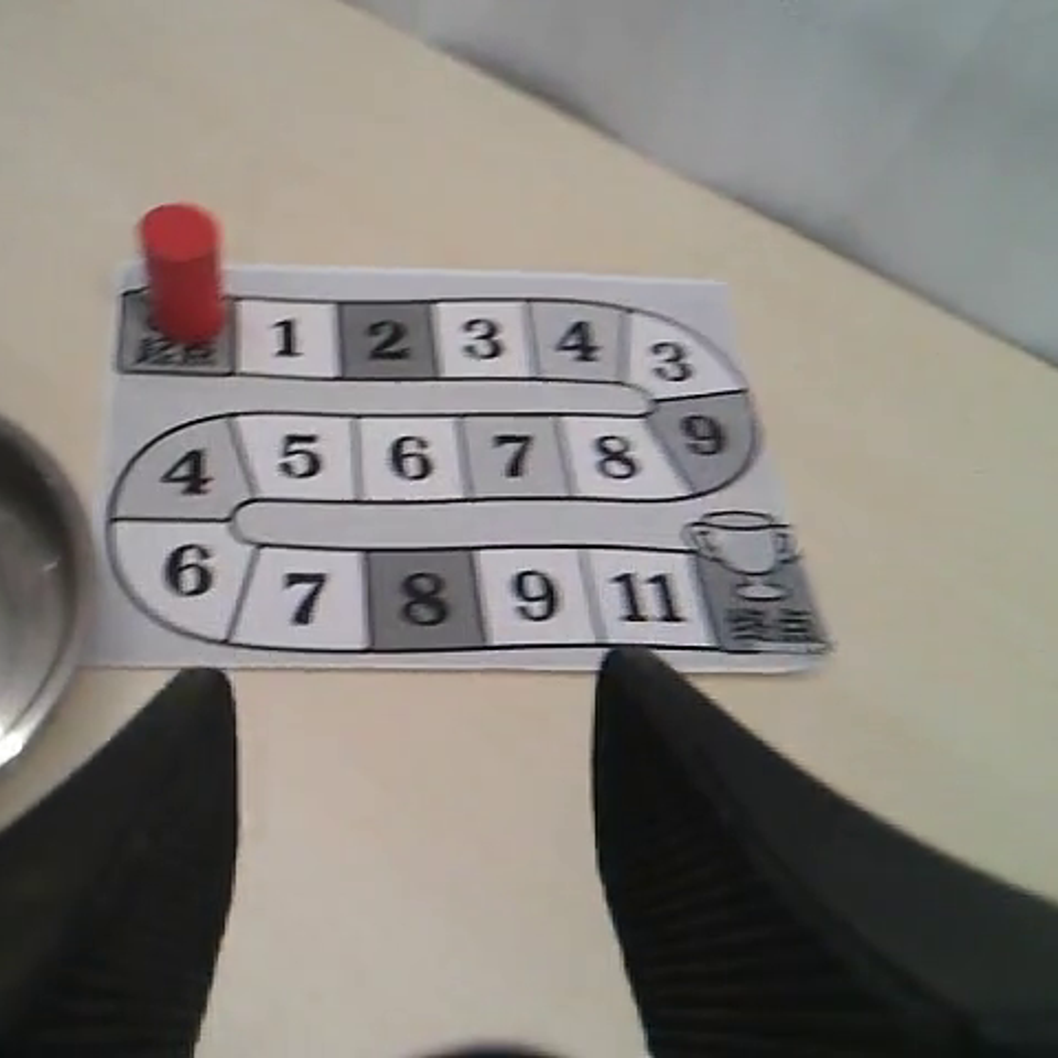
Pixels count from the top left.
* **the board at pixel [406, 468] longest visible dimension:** 295 mm
